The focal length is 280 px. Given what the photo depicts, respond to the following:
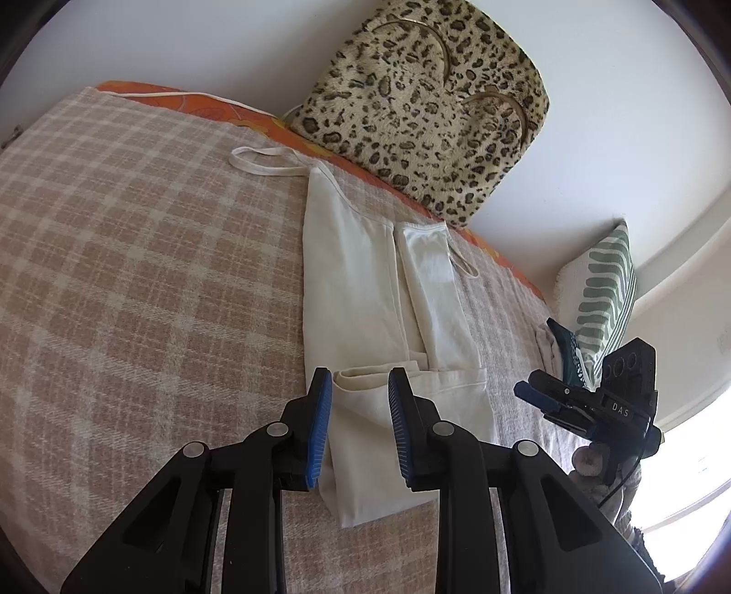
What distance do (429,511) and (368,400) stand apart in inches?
4.54

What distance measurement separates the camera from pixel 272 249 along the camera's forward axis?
8.44 inches

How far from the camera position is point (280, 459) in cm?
6.8

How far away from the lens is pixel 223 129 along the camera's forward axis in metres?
0.256

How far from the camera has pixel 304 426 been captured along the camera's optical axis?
0.079m

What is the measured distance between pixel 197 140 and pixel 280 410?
0.279 metres

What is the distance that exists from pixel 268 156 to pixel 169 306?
21.6 cm

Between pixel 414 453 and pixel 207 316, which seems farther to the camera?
pixel 207 316

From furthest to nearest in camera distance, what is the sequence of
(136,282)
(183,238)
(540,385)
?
(540,385) → (183,238) → (136,282)

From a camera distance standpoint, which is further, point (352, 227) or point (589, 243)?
point (589, 243)

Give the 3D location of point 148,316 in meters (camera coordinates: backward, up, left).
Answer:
(-0.133, -0.008, 0.127)

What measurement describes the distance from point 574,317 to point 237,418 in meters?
0.962

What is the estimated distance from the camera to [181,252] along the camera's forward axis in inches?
6.52

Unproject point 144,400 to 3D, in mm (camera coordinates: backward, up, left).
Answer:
(-110, -52, 115)

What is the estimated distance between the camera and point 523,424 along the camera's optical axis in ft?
1.006

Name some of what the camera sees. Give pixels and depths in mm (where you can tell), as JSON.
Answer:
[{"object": "striped pillow", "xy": [603, 293]}, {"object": "checked bed", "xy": [137, 283], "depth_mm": 136}, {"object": "leopard bag", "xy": [425, 105], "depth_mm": 346}]

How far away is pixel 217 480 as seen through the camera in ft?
0.201

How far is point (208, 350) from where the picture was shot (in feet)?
0.485
